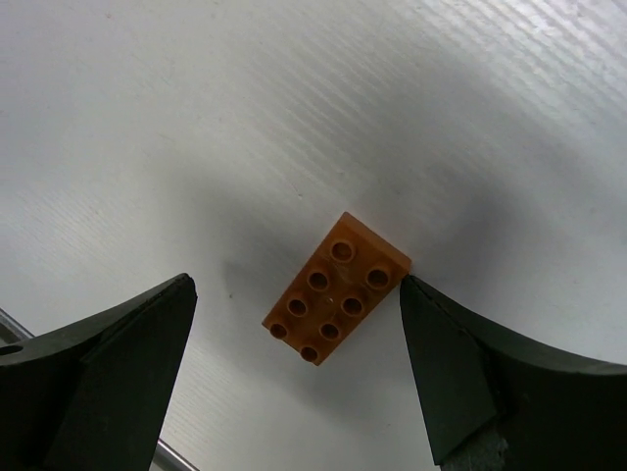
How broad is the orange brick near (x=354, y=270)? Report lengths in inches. About 1.2 inches
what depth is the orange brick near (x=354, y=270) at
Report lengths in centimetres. About 14.1 centimetres
